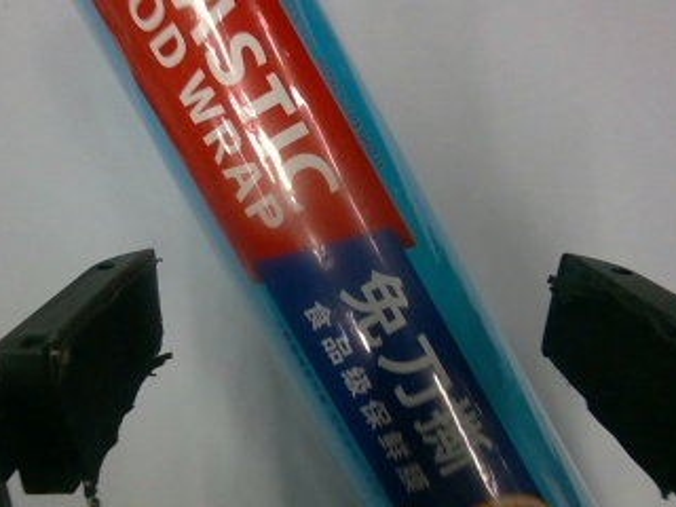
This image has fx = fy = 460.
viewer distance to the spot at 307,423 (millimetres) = 160
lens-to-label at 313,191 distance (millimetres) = 102
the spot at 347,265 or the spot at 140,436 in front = spot at 347,265
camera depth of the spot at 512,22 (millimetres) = 180
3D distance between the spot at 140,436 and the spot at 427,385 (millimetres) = 101
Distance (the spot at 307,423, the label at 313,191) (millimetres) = 93
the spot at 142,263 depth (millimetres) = 82
